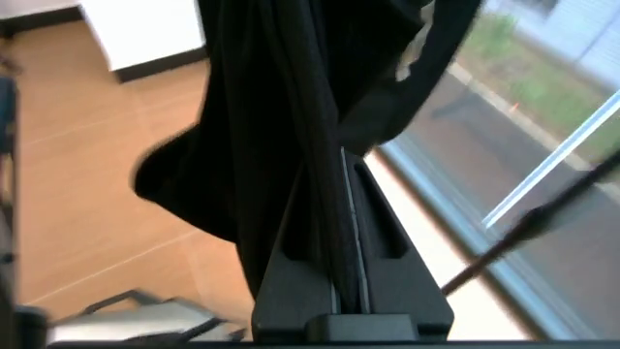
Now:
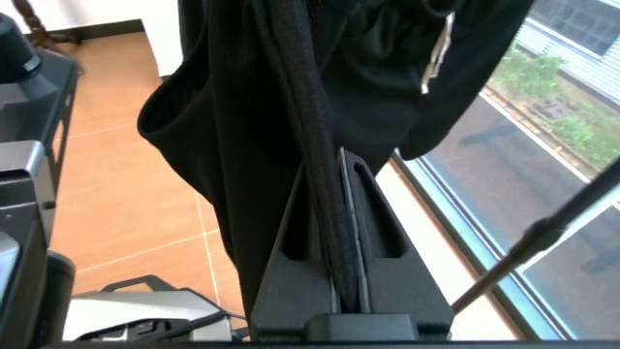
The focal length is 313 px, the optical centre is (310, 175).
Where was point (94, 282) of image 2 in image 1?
[70, 304]
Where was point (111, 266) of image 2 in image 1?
[88, 282]
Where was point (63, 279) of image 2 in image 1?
[37, 334]
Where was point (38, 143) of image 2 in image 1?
out of view
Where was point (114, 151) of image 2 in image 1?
[72, 158]
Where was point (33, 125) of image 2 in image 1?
out of view
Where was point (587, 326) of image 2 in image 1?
[556, 277]
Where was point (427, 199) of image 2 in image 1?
[404, 174]
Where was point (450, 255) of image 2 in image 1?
[431, 227]
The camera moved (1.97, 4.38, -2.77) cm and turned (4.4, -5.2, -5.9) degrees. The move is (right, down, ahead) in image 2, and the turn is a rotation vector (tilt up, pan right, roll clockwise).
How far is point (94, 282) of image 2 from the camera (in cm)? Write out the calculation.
Match in image 1: (70, 304)
Lens distortion: too large to triangulate
Depth ≈ 111.4 cm
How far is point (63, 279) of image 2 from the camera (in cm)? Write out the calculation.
Match in image 1: (37, 334)
Lens distortion: too large to triangulate
Depth ≈ 41.0 cm
